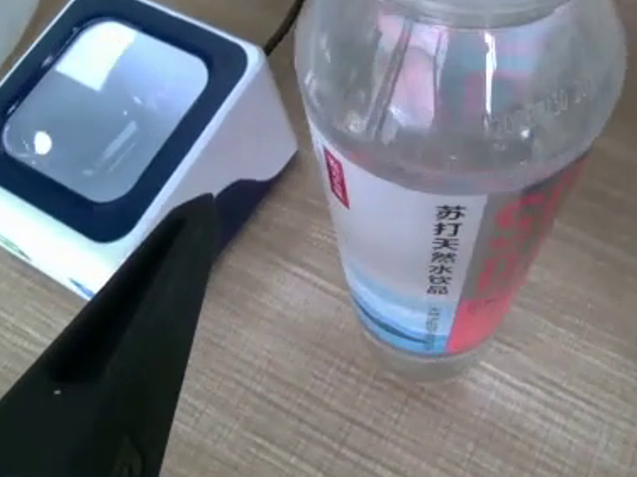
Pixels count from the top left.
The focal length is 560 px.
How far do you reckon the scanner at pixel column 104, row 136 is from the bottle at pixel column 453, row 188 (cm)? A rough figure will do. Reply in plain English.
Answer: My estimate is 17 cm.
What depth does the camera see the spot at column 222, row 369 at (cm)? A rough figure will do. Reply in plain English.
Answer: The depth is 23 cm.
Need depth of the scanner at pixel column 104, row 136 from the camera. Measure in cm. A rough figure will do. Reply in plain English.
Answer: The camera is 22 cm from the scanner at pixel column 104, row 136.
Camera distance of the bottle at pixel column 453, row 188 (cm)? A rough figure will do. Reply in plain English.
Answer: The bottle at pixel column 453, row 188 sits about 8 cm away.
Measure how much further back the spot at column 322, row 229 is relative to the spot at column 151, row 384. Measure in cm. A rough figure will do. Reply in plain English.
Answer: Depth difference is 16 cm.
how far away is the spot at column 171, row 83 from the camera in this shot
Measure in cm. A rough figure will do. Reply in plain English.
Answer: Close to 22 cm.
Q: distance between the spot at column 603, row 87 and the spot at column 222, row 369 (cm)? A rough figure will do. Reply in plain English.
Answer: My estimate is 19 cm.
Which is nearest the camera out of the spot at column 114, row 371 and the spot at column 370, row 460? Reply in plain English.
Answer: It looks like the spot at column 114, row 371 is nearer.
